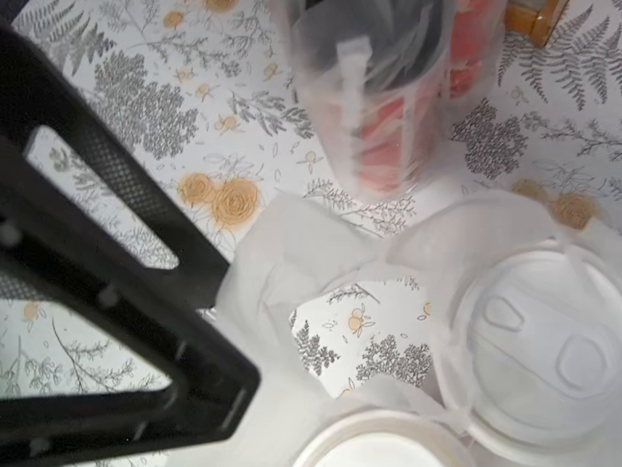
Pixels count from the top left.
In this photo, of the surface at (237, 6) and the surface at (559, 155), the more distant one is the surface at (237, 6).
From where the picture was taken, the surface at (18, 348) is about 46.5 cm away.
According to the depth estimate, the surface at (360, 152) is 32.2 cm from the camera.
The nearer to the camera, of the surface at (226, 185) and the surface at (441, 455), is the surface at (441, 455).
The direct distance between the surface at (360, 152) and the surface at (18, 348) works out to 35.3 cm.
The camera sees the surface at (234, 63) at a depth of 50.9 cm.
